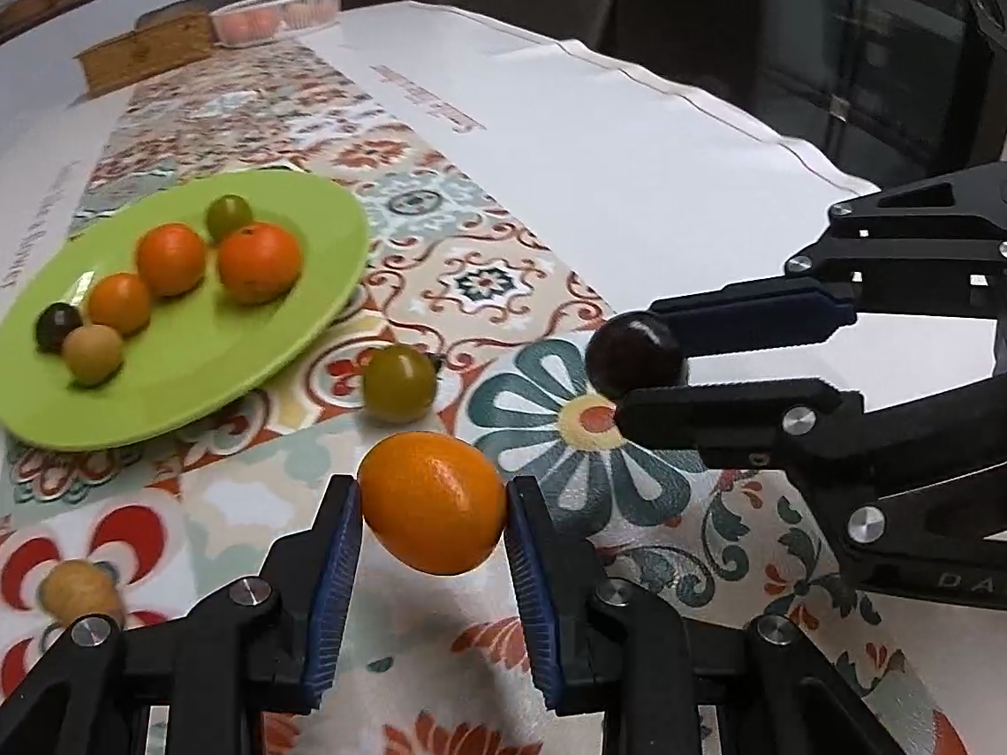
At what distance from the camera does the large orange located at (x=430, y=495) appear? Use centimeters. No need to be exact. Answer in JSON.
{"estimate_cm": 11}
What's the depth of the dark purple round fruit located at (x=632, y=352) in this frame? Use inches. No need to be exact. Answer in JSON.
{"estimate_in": 5}
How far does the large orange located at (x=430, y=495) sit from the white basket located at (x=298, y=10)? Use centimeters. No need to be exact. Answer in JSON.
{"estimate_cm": 97}
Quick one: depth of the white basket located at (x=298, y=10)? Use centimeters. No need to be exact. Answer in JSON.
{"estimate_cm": 81}
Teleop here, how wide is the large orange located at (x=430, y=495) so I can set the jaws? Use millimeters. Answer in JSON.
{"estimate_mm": 35}
